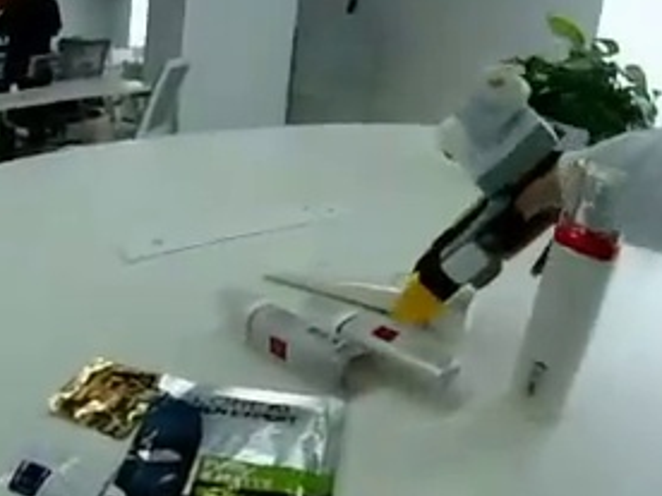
1. need distance the point at <344, 51> to the tube at pixel <408, 348>
~3.703 meters.
2. Given the tube at pixel <408, 348> and the small white packet at pixel <46, 482>, return the one closer to the camera.
The small white packet.
3. What's the depth of the point at <284, 422> in this frame?
~0.282 meters.
4. Give me the direct distance from the red cap at pixel <584, 240> to the potted plant at pixel <584, 85>.
~0.783 meters.
5. Does the point at <504, 44> appear closer to the camera than the gold packet at pixel <104, 391> in this picture? Reply YES or NO.
NO.
6. From where the camera sits, does the red cap at pixel <584, 240> lie nearer than the point at <528, 32>? Reply YES or NO.
YES.
